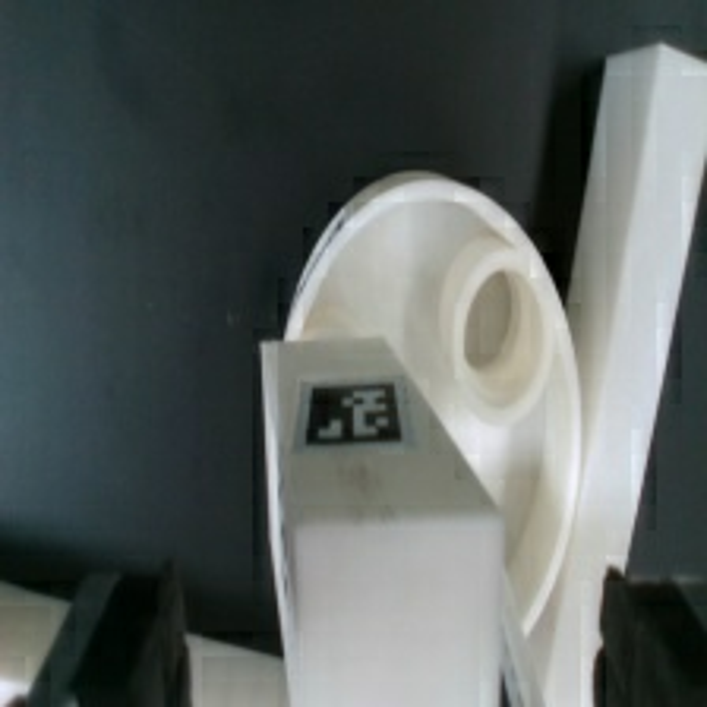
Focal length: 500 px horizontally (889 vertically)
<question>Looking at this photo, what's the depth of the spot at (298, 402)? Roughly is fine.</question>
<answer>116 millimetres</answer>
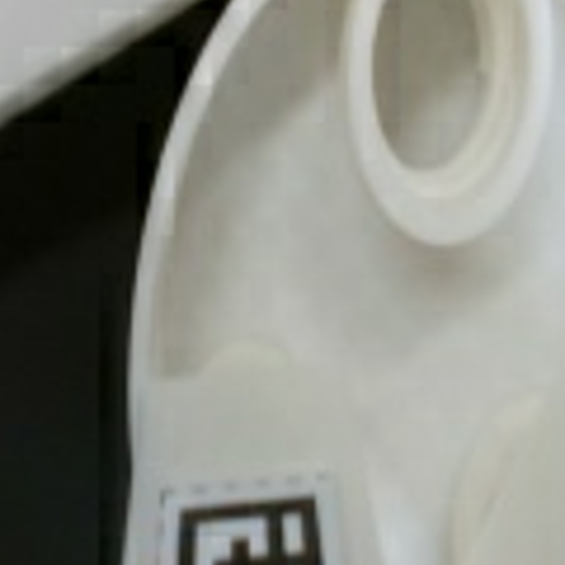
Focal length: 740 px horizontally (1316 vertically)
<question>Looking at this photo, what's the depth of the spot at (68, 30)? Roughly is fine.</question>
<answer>125 millimetres</answer>
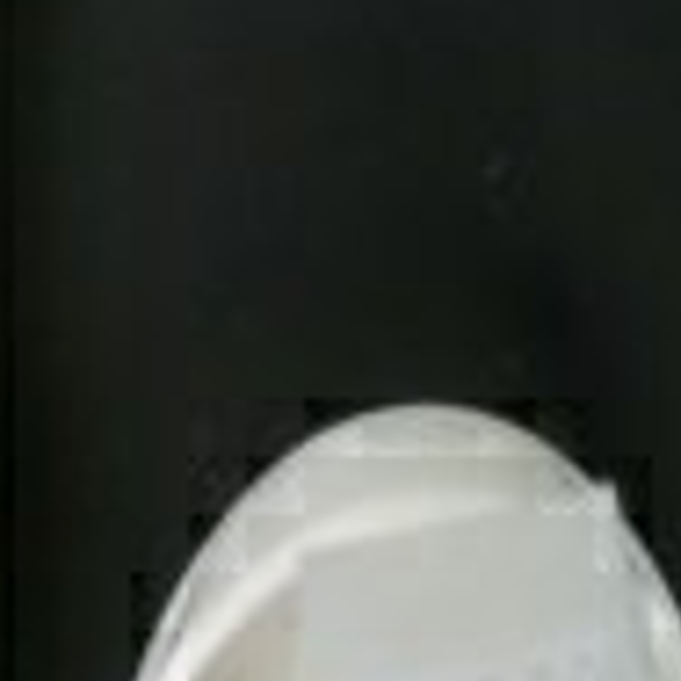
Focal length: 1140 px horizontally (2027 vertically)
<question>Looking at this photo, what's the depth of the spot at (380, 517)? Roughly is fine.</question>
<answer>135 millimetres</answer>
